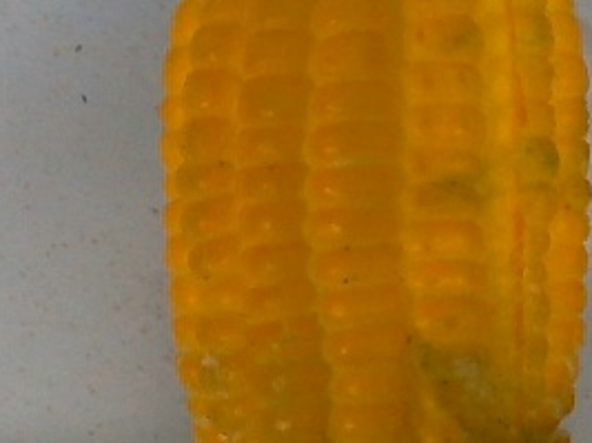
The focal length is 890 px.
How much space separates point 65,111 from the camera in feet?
0.447

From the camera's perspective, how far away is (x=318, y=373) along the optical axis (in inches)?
3.42

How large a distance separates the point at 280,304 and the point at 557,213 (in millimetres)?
30

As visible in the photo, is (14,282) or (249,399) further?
(14,282)

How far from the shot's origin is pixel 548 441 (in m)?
0.094

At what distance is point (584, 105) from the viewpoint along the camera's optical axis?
9.6 centimetres

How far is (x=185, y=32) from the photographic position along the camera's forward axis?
0.101 metres

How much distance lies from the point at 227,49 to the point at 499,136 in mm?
30

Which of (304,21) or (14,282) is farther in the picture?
(14,282)

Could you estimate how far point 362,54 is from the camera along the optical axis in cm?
9.0

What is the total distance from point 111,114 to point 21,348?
39 millimetres

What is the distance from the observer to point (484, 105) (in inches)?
3.51

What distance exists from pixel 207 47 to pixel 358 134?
0.068 feet

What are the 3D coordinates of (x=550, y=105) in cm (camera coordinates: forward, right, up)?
(9.3, 2.6, 1.2)

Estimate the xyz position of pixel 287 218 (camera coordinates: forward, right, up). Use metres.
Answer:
(0.089, -0.001, 0.000)

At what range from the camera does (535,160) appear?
9.0 cm

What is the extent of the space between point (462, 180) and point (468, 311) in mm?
13

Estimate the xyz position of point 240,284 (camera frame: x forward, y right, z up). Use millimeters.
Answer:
(91, -6, -7)

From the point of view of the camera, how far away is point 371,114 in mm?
89

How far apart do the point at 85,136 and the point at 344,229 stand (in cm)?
6.2

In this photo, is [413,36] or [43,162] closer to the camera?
[413,36]
